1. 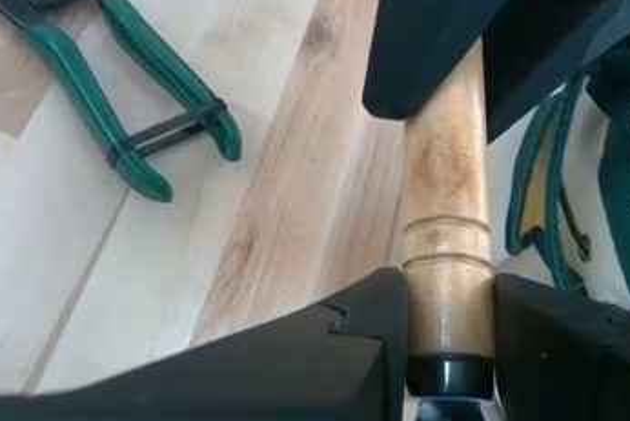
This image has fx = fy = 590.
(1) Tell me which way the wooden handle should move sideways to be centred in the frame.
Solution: left
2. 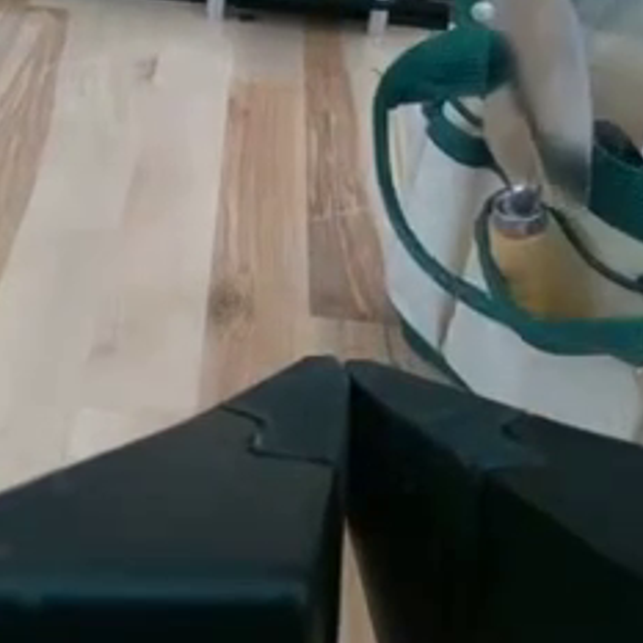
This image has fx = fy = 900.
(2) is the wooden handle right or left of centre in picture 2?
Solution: right
